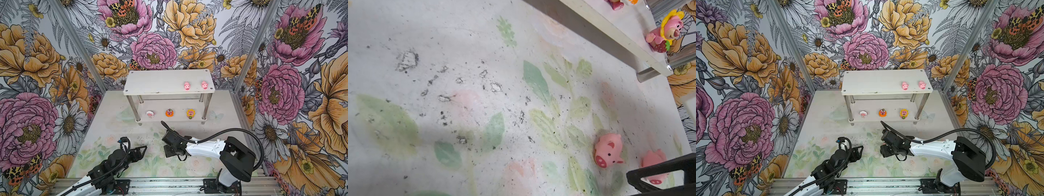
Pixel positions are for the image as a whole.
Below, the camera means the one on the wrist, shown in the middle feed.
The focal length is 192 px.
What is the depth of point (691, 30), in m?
0.718
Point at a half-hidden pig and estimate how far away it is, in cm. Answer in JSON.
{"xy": [651, 158], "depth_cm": 32.6}
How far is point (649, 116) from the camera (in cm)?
43.6
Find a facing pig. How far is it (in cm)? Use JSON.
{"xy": [608, 149], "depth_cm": 24.6}
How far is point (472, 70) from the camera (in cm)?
17.0
